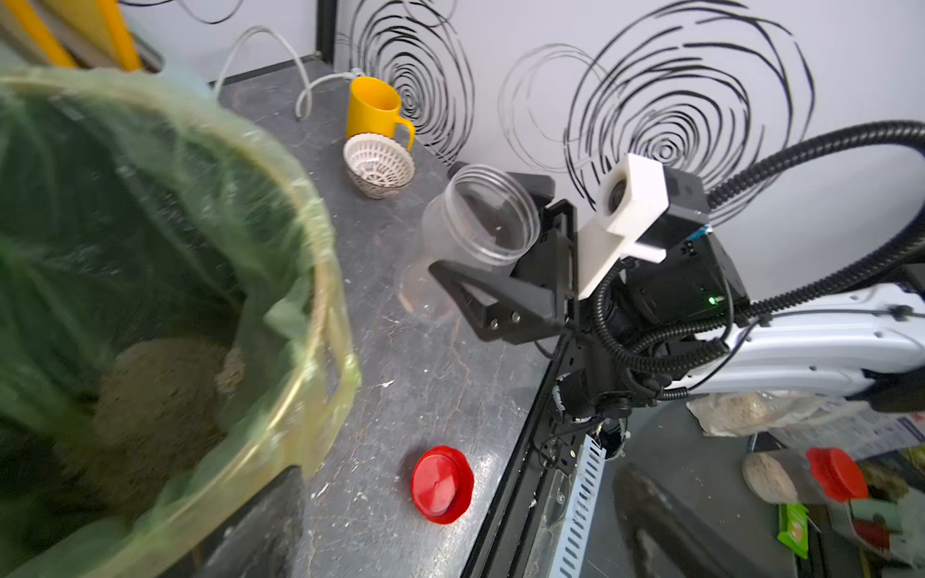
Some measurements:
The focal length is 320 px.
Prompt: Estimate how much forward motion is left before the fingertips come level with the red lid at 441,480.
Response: Along the gripper's pointing direction, the red lid at 441,480 lies ahead of the fingertips by 0.187 m.

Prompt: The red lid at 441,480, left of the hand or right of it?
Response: Horizontally, the red lid at 441,480 is offset from the gripper to the left.

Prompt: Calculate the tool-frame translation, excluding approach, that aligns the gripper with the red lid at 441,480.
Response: To line the gripper up with the red lid at 441,480 in its own frame, it should move 0.021 m to the left and 0.273 m down.

